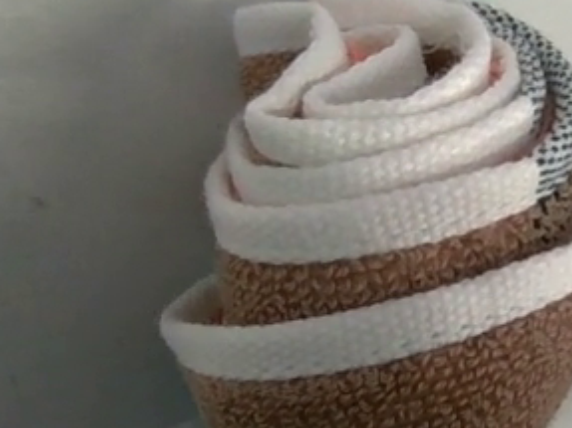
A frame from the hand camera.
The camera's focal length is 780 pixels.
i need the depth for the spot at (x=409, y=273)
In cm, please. approx. 8.5 centimeters
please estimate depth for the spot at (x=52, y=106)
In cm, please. approx. 11.5 centimeters
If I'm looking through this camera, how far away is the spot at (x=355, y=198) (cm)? approx. 8.8 centimeters
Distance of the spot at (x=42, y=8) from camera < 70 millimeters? nope
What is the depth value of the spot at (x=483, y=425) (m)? approx. 0.087 meters
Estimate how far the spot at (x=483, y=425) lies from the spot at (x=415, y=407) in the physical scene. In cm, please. approx. 0.9 centimeters
